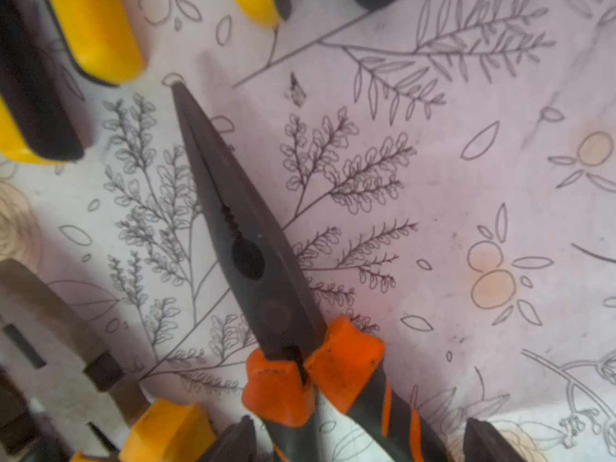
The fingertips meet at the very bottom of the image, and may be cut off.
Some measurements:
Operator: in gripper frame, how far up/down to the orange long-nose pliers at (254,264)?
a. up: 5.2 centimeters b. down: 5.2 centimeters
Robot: a.
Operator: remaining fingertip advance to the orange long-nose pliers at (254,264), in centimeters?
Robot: 1.1 centimeters
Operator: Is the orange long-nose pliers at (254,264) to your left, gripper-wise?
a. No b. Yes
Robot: b.
